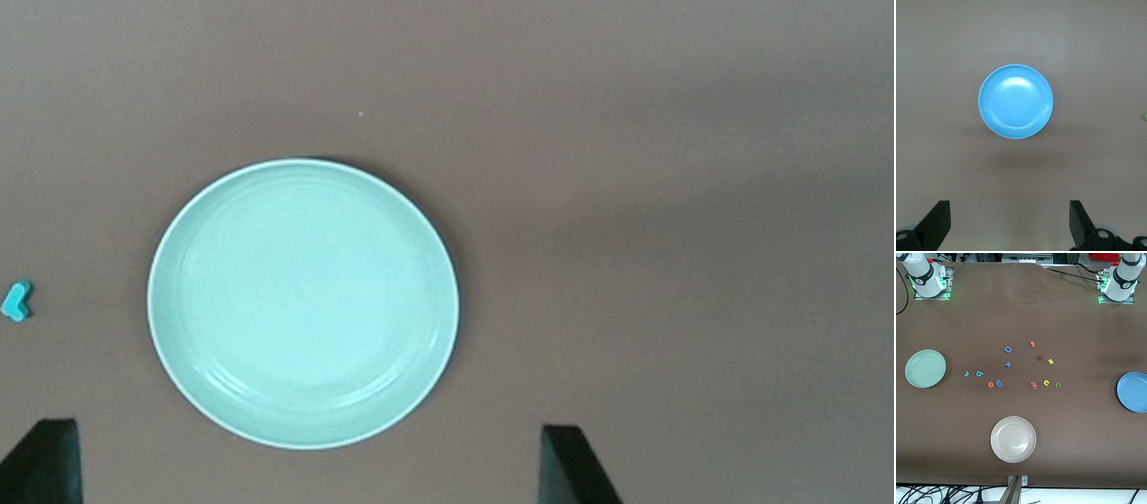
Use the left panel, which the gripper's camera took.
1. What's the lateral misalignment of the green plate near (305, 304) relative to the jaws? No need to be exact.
Approximately 3 cm left.
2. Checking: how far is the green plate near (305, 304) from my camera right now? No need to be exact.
Approximately 52 cm.
